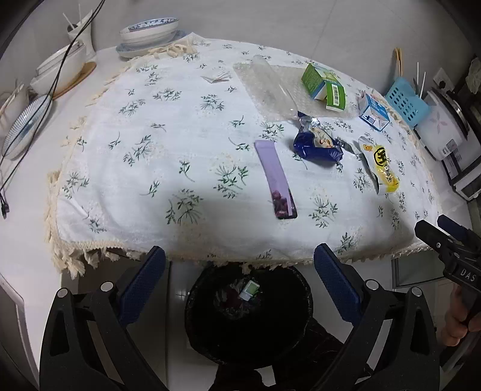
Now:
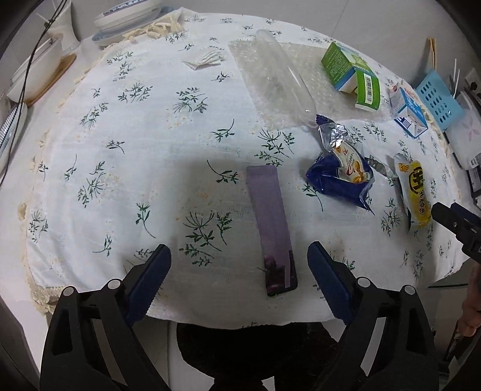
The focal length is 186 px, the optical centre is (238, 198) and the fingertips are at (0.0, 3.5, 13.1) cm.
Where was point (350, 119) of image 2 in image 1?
[323, 117]
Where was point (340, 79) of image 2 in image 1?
[315, 90]
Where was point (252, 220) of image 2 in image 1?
[261, 171]
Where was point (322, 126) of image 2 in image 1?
[302, 118]
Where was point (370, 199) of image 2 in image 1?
[341, 165]
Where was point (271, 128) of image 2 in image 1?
[267, 121]
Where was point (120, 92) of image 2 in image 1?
[154, 93]
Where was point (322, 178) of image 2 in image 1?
[304, 148]
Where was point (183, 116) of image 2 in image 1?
[208, 111]
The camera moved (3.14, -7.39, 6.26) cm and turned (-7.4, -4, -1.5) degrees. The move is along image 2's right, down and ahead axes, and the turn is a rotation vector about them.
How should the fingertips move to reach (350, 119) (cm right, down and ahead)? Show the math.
In image 1: (323, 117)
Lens distortion: significant, but it mostly cancels in the depth
Without the rotation = (323, 117) rotated by (7.4, 4, 1.5) degrees = (349, 85)
Parallax in y = 85 - 119 = -34 px
Pixels from centre = 85 - 198 = -113 px
Depth = (focal length * move down - pixels from centre * move ahead) / parallax = (186 * (-7.39) - (-113) * 6.26) / (-34) = (-1374.54 - (-707.38)) / (-34) = -667.16 / (-34) = 19.6 cm
Right of the camera ~ 14.6 cm
Down from the camera ~ -10.4 cm
Offset = (right, down, depth) - fingertips = (14.6, -10.4, 19.6) - (0.0, 3.5, 13.1) = (14.6, -13.9, 6.5) cm
Between the fingers? no
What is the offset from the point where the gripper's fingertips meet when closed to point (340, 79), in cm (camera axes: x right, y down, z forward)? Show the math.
In image 1: (315, 90)
Lens distortion: significant, but it mostly cancels in the depth
Without the rotation = (315, 90) rotated by (7.4, 4, 1.5) degrees = (342, 53)
Parallax in y = 53 - 79 = -26 px
Pixels from centre = 53 - 198 = -145 px
Depth = (focal length * move down - pixels from centre * move ahead) / parallax = (186 * (-7.39) - (-145) * 6.26) / (-26) = (-1374.54 - (-907.7)) / (-26) = -466.84 / (-26) = 18.0 cm
Right of the camera ~ 13.4 cm
Down from the camera ~ -15.6 cm
Offset = (right, down, depth) - fingertips = (13.4, -15.6, 18.0) - (0.0, 3.5, 13.1) = (13.4, -19.1, 4.9) cm
Between the fingers? no
